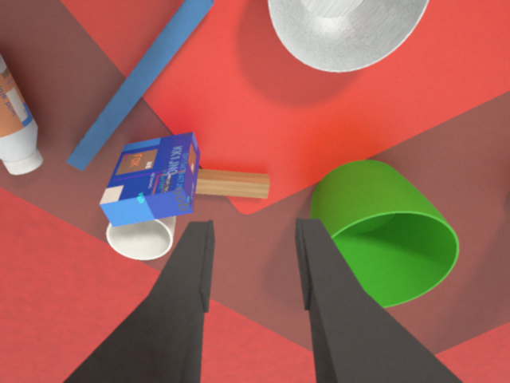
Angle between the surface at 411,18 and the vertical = 4°
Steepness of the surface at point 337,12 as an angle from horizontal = 0°
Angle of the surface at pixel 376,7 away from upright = 42°
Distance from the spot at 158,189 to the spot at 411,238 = 270 mm
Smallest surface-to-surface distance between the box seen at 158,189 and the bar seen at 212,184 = 15 mm
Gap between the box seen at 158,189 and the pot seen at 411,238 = 113 mm
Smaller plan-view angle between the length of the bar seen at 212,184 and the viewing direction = 80°
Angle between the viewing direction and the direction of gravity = 38°
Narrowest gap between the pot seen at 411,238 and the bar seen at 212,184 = 47 mm
